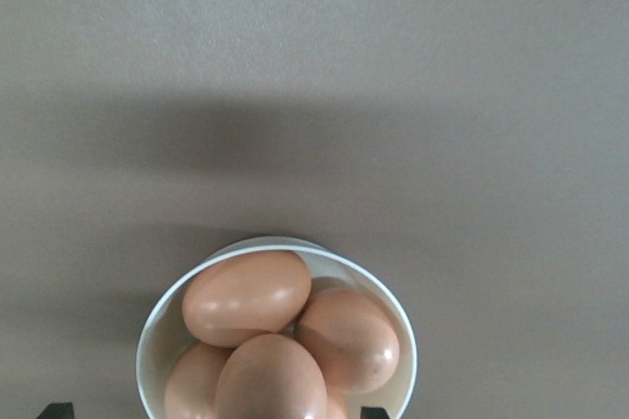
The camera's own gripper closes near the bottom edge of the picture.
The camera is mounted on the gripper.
Should the TCP slide left or right to align with the egg @ <270, 404>?
1. right 2. left
1. right
how far ahead of the gripper tips is the egg @ <270, 404> along its axis
1.1cm.
